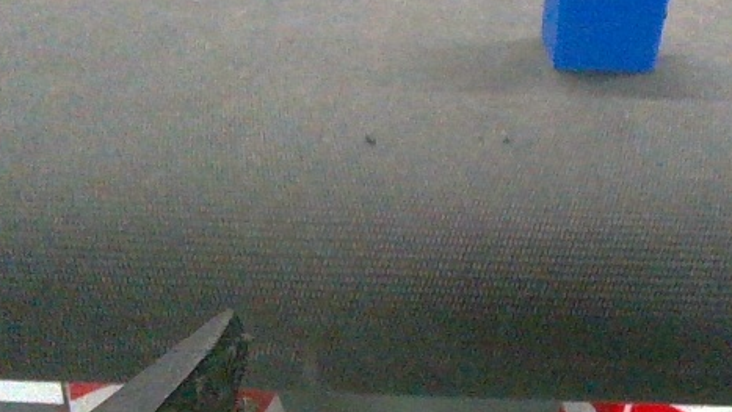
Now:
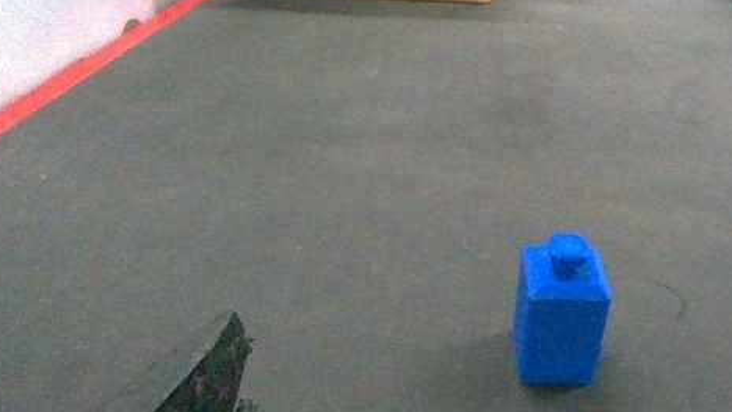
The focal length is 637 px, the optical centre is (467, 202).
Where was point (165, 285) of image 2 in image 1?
[91, 2]
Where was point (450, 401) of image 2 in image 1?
[461, 79]
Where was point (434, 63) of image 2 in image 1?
out of view
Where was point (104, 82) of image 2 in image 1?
out of view
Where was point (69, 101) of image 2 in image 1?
out of view
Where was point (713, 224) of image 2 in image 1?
out of view
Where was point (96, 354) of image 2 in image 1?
out of view
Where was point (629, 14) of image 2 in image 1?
out of view
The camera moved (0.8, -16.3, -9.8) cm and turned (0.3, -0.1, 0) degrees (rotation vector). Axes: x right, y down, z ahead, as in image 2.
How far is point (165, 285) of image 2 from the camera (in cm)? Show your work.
Match in image 1: (91, 2)
Lens distortion: small
With the camera's turn undone = (91, 2) rotated by (-0.3, 0.1, 0) degrees = (93, 6)
Shift in y = 6 - 285 = -279 px
Pixels from centre = 6 - 202 = -196 px
Depth = (focal length * move down - pixels from centre * move ahead) / shift = (637 * (-16.3) - (-196) * (-9.8)) / (-279) = (-10383.1 - 1920.8) / (-279) = -12303.9 / (-279) = 44.1 cm
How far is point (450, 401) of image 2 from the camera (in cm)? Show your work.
Match in image 1: (461, 79)
Lens distortion: small
With the camera's turn undone = (461, 79) rotated by (-0.3, 0.1, 0) degrees = (462, 82)
Shift in y = 82 - 401 = -319 px
Pixels from centre = 82 - 202 = -120 px
Depth = (focal length * move down - pixels from centre * move ahead) / shift = (637 * (-16.3) - (-120) * (-9.8)) / (-319) = (-10383.1 - 1176) / (-319) = -11559.1 / (-319) = 36.2 cm
